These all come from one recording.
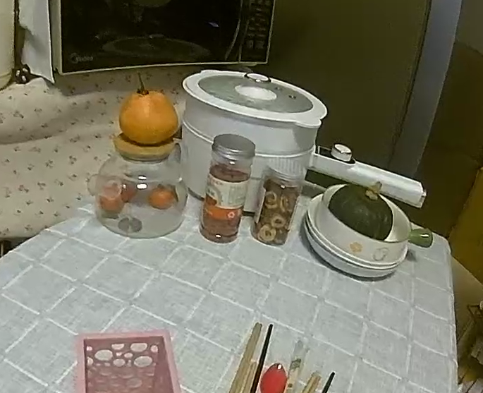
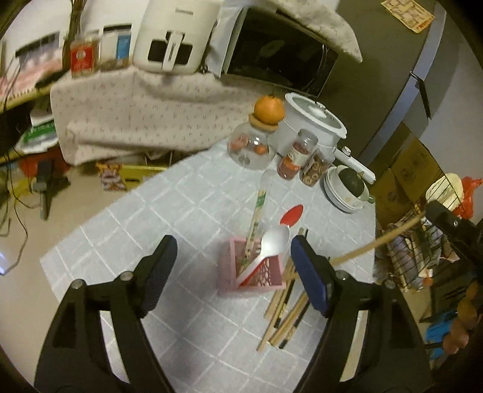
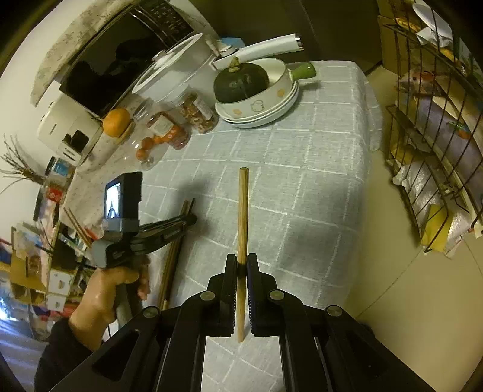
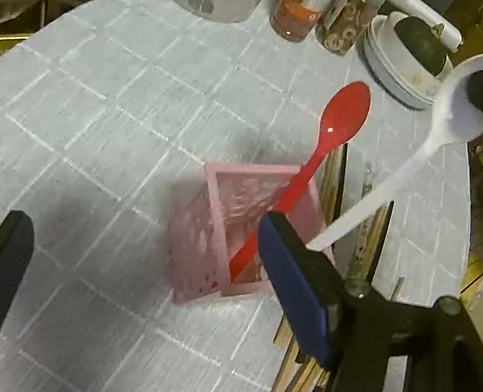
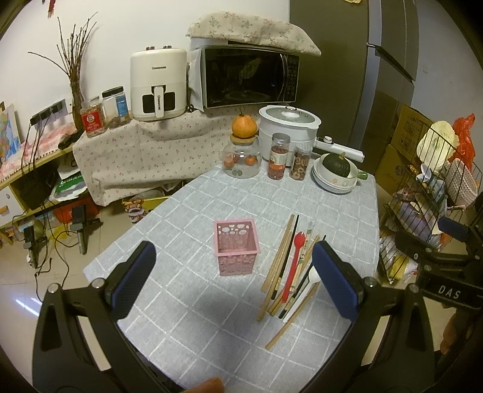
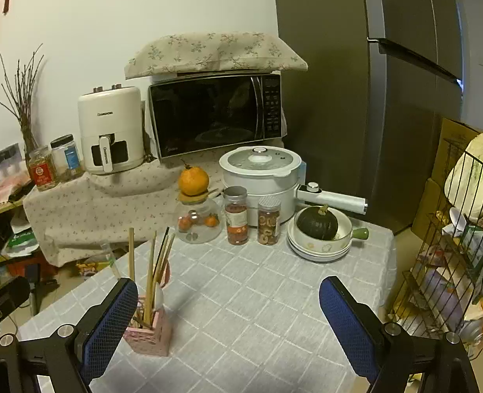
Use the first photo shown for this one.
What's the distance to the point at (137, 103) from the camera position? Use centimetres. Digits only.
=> 54.5
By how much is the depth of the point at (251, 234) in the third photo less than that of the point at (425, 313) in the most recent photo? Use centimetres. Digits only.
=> 17.4
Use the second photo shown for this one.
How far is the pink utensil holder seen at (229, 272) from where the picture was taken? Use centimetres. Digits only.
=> 22.2
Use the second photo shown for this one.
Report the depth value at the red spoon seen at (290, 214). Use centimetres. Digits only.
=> 24.9
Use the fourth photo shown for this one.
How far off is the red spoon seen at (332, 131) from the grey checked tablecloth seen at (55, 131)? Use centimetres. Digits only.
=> 21.9
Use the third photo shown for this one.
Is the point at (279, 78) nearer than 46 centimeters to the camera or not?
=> yes
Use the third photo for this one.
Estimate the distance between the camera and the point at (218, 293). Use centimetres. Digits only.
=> 8.4
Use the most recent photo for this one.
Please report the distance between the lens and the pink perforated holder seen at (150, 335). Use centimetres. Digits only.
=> 31.0
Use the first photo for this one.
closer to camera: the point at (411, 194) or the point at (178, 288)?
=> point at (178, 288)
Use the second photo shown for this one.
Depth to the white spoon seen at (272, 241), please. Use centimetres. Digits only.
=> 24.5
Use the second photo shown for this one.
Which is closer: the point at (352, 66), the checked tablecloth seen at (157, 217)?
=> checked tablecloth seen at (157, 217)
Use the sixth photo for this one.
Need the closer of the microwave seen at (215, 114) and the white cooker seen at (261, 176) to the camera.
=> white cooker
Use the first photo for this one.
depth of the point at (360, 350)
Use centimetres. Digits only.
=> 50.2
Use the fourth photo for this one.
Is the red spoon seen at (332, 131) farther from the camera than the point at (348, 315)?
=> yes
